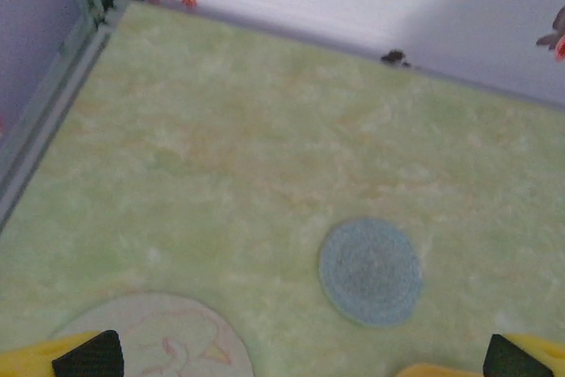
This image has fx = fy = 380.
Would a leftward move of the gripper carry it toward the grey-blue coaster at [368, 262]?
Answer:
no
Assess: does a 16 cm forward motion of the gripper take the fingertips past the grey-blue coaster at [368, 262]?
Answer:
no
